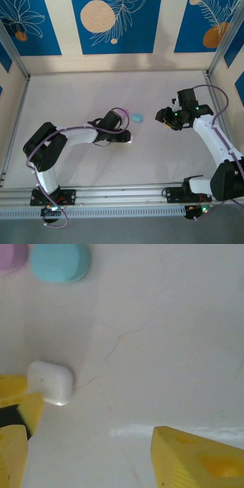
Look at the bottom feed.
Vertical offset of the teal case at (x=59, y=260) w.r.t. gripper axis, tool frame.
Up by 37 millimeters
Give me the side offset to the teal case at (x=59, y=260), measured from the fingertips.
Left by 27 millimeters
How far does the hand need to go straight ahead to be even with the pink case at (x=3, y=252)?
219 millimeters
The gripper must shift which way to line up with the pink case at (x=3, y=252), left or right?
Left
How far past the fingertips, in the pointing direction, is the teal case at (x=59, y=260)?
177 millimeters
